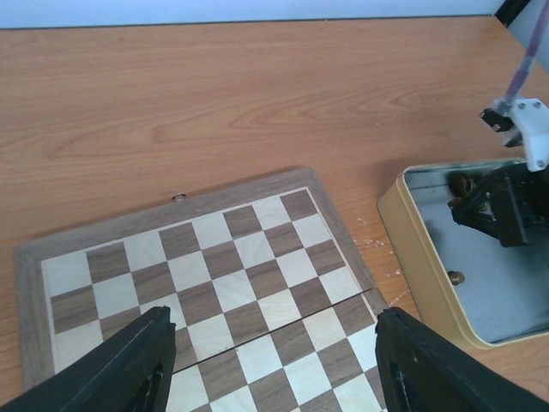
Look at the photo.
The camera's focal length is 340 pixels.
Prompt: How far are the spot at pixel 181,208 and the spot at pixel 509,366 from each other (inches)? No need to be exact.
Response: 14 in

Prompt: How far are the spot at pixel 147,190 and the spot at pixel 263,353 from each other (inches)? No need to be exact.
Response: 8 in

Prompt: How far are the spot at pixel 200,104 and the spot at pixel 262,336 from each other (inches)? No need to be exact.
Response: 11 in

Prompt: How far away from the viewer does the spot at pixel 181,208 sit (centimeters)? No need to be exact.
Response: 32 cm

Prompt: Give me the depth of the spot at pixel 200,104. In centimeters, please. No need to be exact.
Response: 42 cm

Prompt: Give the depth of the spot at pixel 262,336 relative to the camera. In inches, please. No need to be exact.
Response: 11 in

